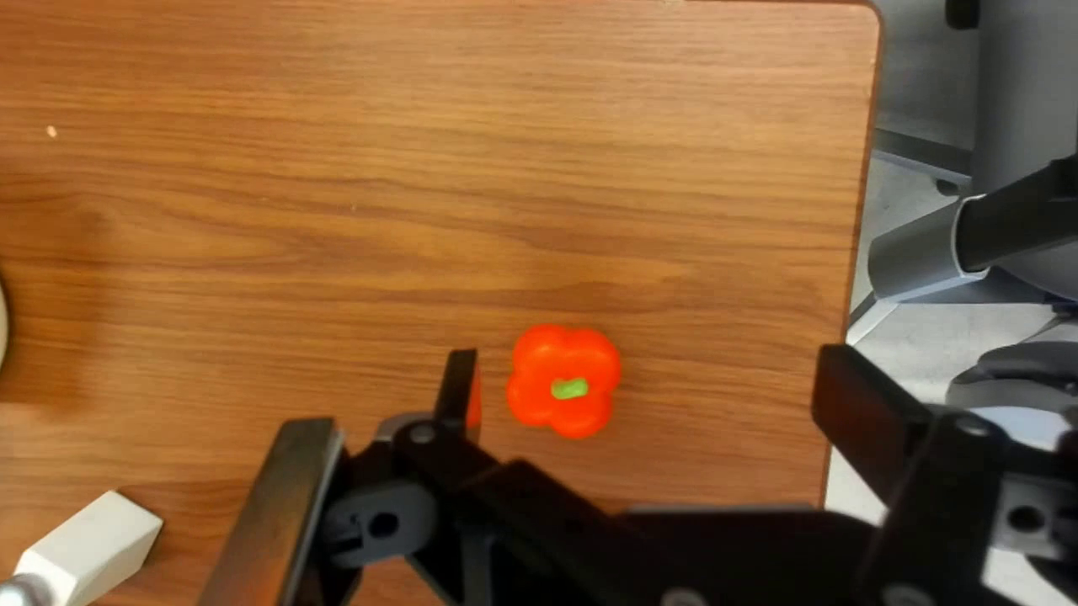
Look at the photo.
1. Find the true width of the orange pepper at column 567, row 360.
My estimate is 4.5 centimeters.
